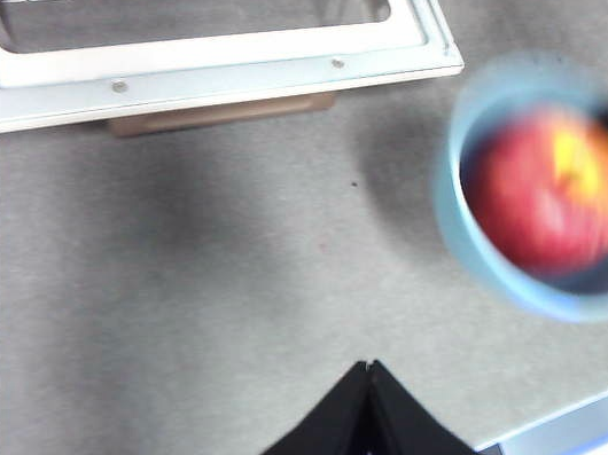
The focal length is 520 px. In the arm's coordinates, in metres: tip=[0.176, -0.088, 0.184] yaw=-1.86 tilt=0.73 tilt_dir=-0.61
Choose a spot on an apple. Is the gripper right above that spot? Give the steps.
Apple: at (550, 193)
Going straight down, the gripper lands at: (280, 426)
Error right in the picture ≈ 0.121 m
Error up in the picture ≈ 0.113 m
Picture right, in the arm's axes = (cos(yaw), sin(yaw)) = (cos(-1.86), sin(-1.86)) = (-0.285, -0.958)
Picture up, in the arm's axes = (-sin(yaw), cos(yaw)) = (0.958, -0.285)
Move = error right × picture right + error up × picture up = 0.121 × (-0.285, -0.958) + 0.113 × (0.958, -0.285) = (0.074, -0.148) m
New position = tip + move = (0.176, -0.088) + (0.074, -0.148) = (0.250, -0.236) m
Length of the move = √(0.074² + (-0.148)²) = 0.165 m
Lined up (within 0.02 m)? 0.165 ≥ 0.02, so no
